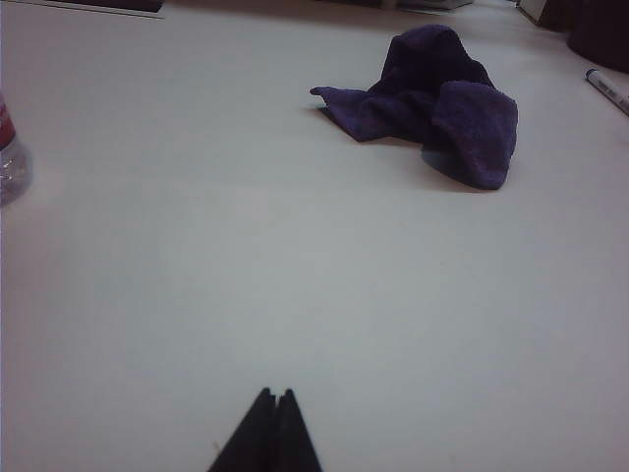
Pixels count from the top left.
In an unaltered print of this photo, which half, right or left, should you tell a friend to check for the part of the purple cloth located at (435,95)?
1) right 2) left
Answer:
1) right
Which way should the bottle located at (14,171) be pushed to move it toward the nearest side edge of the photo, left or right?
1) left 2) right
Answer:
1) left
